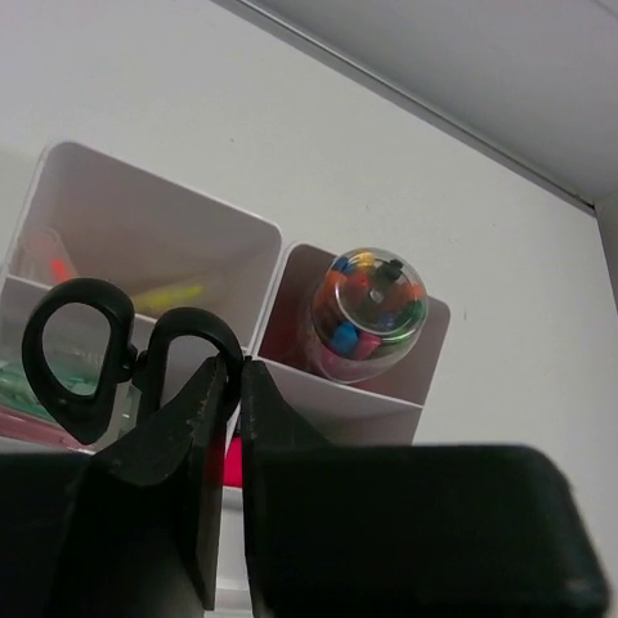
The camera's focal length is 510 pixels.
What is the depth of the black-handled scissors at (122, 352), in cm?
15.0
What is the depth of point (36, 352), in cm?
14.9
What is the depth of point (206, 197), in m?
0.194
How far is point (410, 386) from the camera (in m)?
0.251
